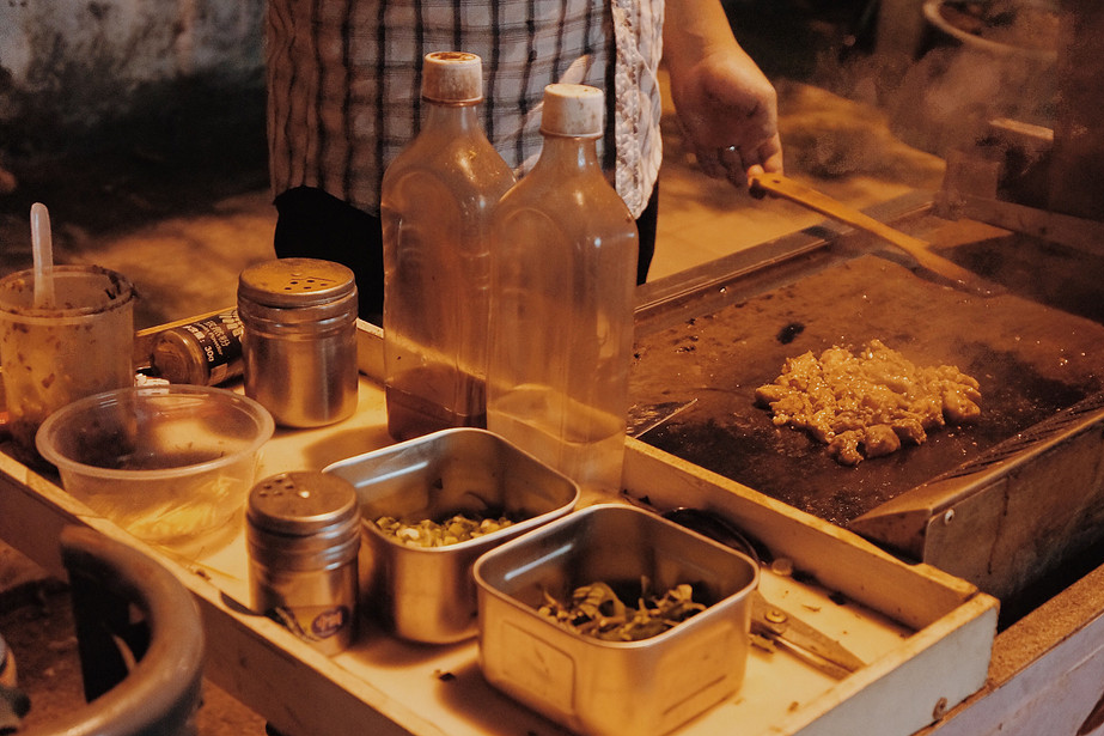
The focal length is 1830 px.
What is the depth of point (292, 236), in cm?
137.3
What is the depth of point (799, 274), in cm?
158.1
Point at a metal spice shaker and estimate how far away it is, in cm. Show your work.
Pixel: (306, 555)
Edges: (292, 472), (323, 652)
Apparent span = √((323 − 292)² + (652 − 472)²) = 183 px
Actual span ≈ 9.3 cm
Depth = focal length × actual span ÷ apparent span = 1830 × 9.3 ÷ 183 = 93.0 cm
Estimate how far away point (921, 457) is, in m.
1.27
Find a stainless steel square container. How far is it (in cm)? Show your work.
Pixel: (614, 667)
Edges: (482, 613), (745, 636)
Apparent span = √((745 − 482)² + (636 − 613)²) = 264 px
Actual span ≈ 13.0 cm
Depth = focal length × actual span ÷ apparent span = 1830 × 13.0 ÷ 264 = 90.1 cm
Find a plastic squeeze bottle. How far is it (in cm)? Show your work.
Pixel: (565, 302)
Edges: (565, 84), (565, 472)
Apparent span = 472 − 84 = 388 px
Actual span ≈ 21.8 cm
Depth = focal length × actual span ÷ apparent span = 1830 × 21.8 ÷ 388 = 102.8 cm
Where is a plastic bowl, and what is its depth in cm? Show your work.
Pixel: (160, 455)
Edges: (36, 448), (258, 460)
Apparent span = √((258 − 36)² + (460 − 448)²) = 222 px
Actual span ≈ 12.7 cm
Depth = focal length × actual span ÷ apparent span = 1830 × 12.7 ÷ 222 = 104.7 cm
